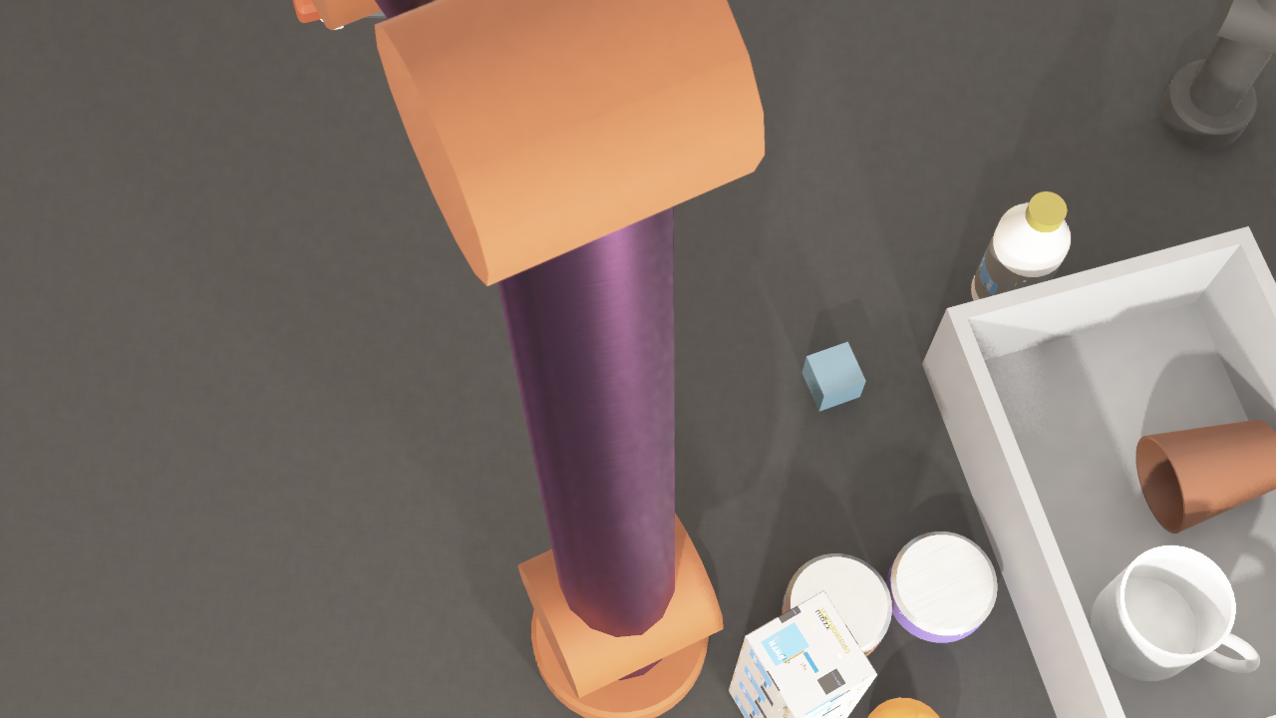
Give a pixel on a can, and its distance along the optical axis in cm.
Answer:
[941, 586], 134.2 cm

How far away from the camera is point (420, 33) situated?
60.9cm

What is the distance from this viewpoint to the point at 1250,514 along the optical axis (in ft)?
4.593

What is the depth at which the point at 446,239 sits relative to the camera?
149.1cm

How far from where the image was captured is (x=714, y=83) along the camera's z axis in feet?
2.014

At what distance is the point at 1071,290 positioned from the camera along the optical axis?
134.7 cm

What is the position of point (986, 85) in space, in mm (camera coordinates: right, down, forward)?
(320, -251, 1553)

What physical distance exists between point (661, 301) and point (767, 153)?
2.580 ft

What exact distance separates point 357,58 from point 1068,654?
2.687ft

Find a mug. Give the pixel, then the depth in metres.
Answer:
[1167, 616], 1.363 metres

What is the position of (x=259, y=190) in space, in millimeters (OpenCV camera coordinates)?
(-337, -150, 1507)

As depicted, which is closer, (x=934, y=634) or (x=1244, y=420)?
(x=934, y=634)

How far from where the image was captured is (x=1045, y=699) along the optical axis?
1.345 m

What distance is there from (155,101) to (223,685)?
54.3cm

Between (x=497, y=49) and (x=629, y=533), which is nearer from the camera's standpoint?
(x=497, y=49)

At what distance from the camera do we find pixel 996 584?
1.346 metres

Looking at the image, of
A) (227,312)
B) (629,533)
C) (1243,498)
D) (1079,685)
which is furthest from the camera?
(227,312)

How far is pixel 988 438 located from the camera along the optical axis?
1322 millimetres

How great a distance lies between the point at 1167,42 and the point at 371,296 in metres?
0.770
